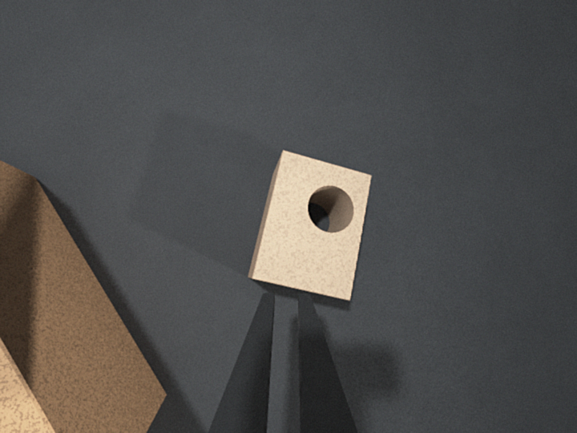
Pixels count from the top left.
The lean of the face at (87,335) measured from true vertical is 0°.
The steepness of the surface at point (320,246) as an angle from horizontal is 0°.
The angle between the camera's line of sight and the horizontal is 76°.
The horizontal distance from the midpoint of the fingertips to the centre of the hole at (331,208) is 6.3cm.
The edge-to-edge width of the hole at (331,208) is 3.1cm.
